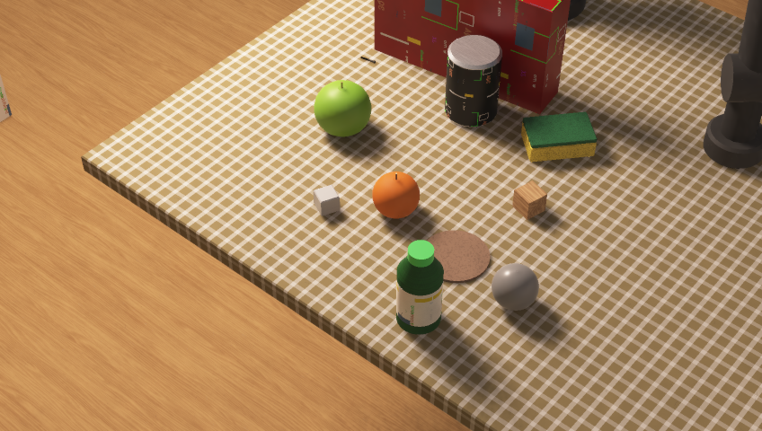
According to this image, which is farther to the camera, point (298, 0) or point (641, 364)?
point (298, 0)

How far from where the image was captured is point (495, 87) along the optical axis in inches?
65.43

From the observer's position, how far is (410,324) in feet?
4.704

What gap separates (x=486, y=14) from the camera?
65.21 inches

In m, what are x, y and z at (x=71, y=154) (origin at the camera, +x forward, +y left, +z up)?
(2.747, 0.697, 0.137)

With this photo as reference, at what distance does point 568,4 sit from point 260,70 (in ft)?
1.510

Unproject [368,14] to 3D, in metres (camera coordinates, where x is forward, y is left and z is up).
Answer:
(1.882, 0.019, 0.310)

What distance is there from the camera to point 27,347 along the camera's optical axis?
236.6 centimetres

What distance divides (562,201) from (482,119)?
0.575 feet

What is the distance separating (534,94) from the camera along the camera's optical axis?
170.0 centimetres

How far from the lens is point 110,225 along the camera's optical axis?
2593mm

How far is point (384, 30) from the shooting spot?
70.20 inches

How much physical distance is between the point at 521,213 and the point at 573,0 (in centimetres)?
43.5

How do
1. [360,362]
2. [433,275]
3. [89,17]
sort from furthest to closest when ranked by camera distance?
[89,17]
[360,362]
[433,275]

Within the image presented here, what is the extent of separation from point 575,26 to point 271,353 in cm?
90.0

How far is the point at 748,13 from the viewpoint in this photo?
1.520 m

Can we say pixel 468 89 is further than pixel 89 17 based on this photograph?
No
